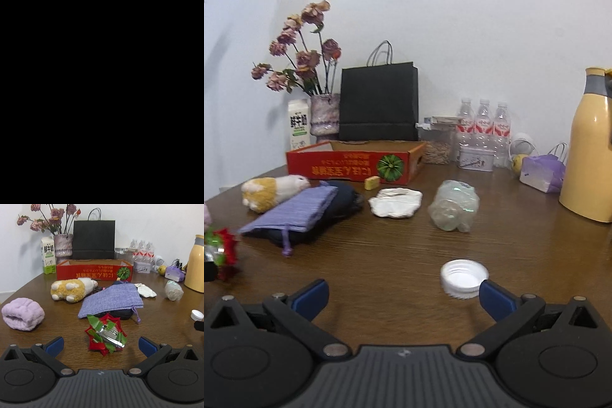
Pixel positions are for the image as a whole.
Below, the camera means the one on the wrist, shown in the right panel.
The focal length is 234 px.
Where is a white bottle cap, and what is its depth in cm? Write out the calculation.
Position in the image: (464, 277)
Endpoints: (439, 279), (487, 279)
Apparent span = 487 - 439 = 48 px
Physical span ~ 4.2 cm
Depth = focal length * physical span / apparent span = 234 * 4.2 / 48 = 20.5 cm
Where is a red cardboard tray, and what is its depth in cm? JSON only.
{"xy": [354, 166], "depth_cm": 49.3}
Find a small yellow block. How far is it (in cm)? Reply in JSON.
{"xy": [372, 182], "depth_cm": 45.5}
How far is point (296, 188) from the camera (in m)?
0.371
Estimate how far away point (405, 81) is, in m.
0.599
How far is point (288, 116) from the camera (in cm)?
65.7
